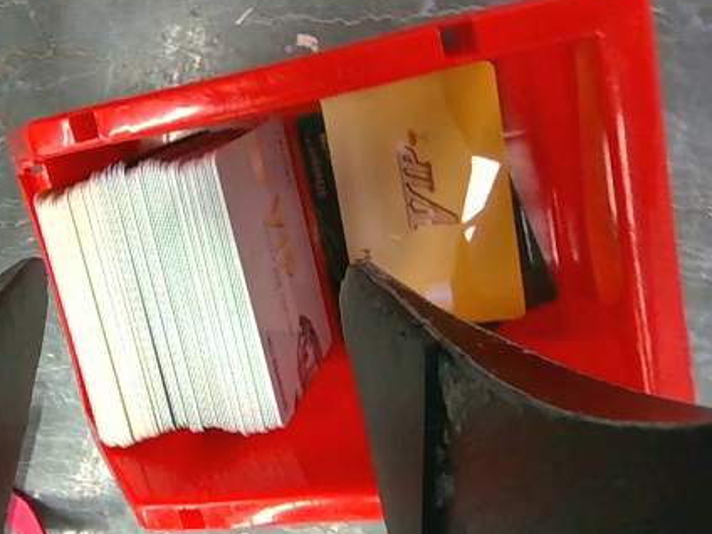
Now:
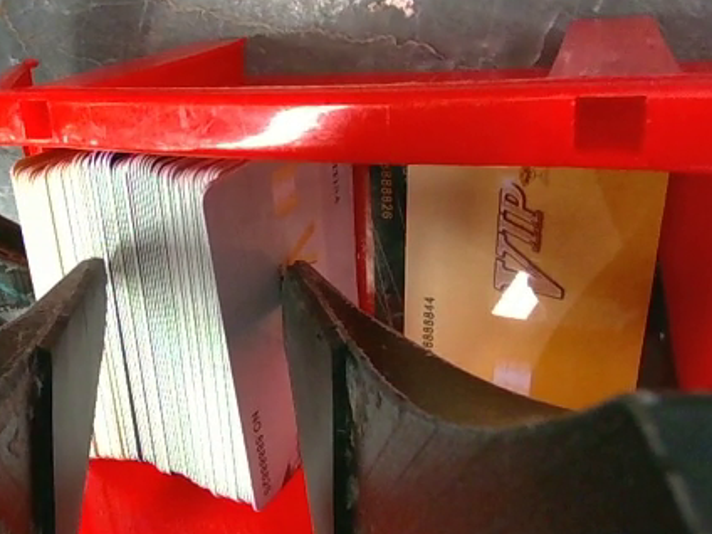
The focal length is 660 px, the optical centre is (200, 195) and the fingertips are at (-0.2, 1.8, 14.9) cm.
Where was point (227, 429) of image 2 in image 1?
[247, 367]
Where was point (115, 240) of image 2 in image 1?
[134, 234]
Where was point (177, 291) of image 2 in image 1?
[193, 260]
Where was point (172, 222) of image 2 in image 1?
[182, 203]
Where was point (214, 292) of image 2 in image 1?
[230, 240]
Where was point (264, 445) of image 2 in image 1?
[278, 366]
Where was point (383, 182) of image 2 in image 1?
[314, 169]
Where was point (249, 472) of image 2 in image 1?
[274, 396]
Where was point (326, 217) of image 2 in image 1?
[284, 192]
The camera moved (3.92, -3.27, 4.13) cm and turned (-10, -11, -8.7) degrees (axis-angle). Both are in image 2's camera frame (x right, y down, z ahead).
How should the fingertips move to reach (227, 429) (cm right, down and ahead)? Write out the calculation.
Same point in image 1: (247, 367)
Lens distortion: small
Corrected for the turn = (247, 367) rotated by (10, 11, 8.7) degrees = (356, 266)
Parallax in y = 266 - 429 = -163 px
Pixels from centre = 266 - 195 = 71 px
Depth = (focal length * move down - pixels from centre * move ahead) / parallax = (660 * (-3.27) - 71 * 4.13) / (-163) = (-2158.2 - 293.23) / (-163) = -2451.43 / (-163) = 15.0 cm
Right of the camera = (x - centre x) * depth / focal length = (227 - 200) * 15.0 / 660 = 0.6 cm
Down from the camera = (y - centre y) * depth / focal length = (429 - 195) * 15.0 / 660 = 5.3 cm
Offset = (right, down, depth) - fingertips = (0.6, 5.3, 15.0) - (-0.2, 1.8, 14.9) = (0.8, 3.5, 0.1) cm
Between the fingers? no
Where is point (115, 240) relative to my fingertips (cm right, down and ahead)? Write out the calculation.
Same point in image 1: (134, 234)
Lens distortion: small
Corrected for the turn = (134, 234) rotated by (10, 11, 8.7) degrees = (265, 118)
Parallax in x = 265 - 115 = 150 px
Pixels from centre = 265 - 200 = 65 px
Depth = (focal length * move right - pixels from centre * move ahead) / parallax = (660 * 3.92 - 65 * 4.13) / 150 = (2587.2 - 268.45) / 150 = 2318.75 / 150 = 15.5 cm
Right of the camera = (x - centre x) * depth / focal length = (115 - 200) * 15.5 / 660 = -2.0 cm
Down from the camera = (y - centre y) * depth / focal length = (240 - 195) * 15.5 / 660 = 1.1 cm
Offset = (right, down, depth) - fingertips = (-2.0, 1.1, 15.5) - (-0.2, 1.8, 14.9) = (-1.8, -0.7, 0.6) cm
Between the fingers? maybe
